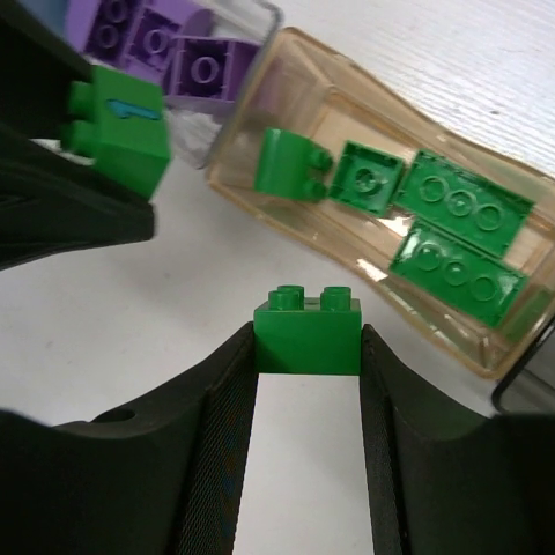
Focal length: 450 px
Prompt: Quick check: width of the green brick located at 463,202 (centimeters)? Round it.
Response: 3

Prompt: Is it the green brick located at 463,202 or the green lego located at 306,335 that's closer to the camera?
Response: green lego

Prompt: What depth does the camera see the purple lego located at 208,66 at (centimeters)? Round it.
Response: 24

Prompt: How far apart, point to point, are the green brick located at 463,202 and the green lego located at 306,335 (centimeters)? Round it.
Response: 14

